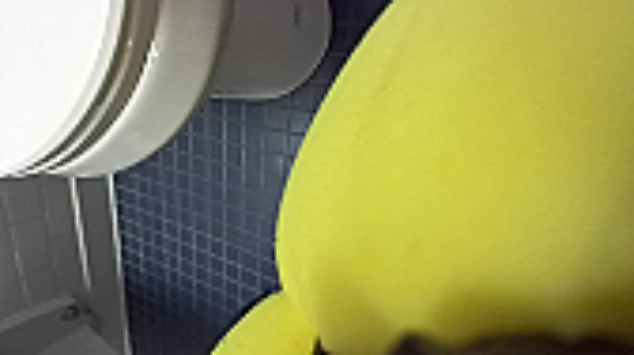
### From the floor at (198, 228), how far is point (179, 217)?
6.8 cm

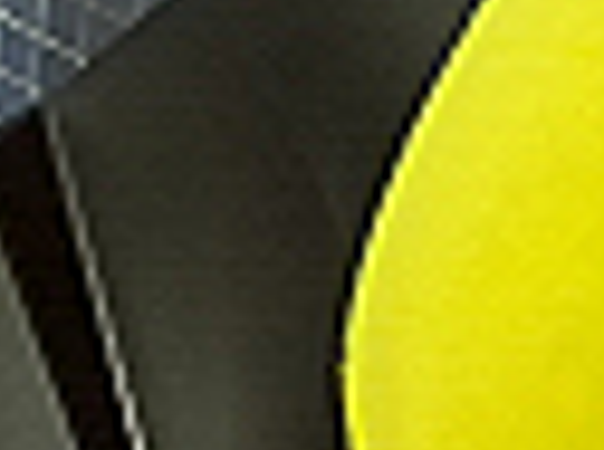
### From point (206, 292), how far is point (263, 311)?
3.6 cm

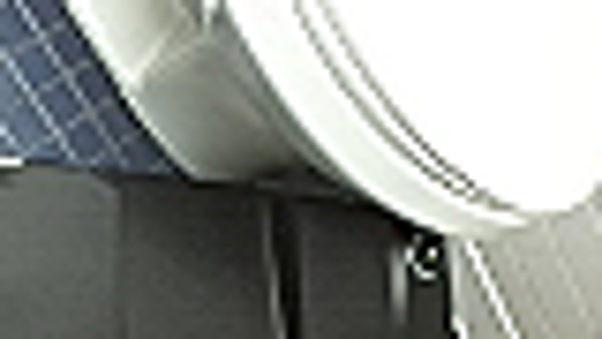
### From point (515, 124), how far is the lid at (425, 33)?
12.3 cm

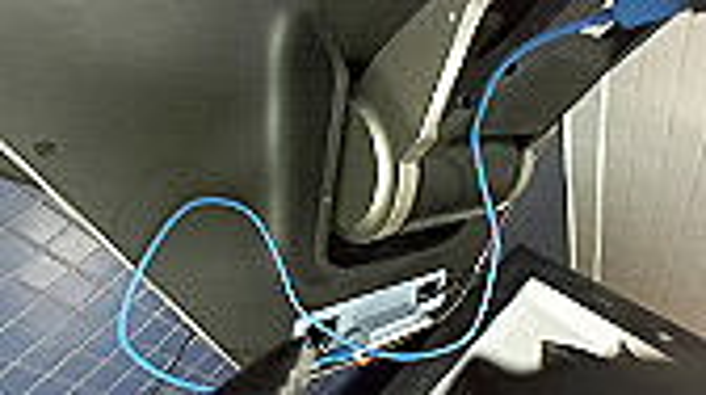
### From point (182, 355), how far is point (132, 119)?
61.6 cm

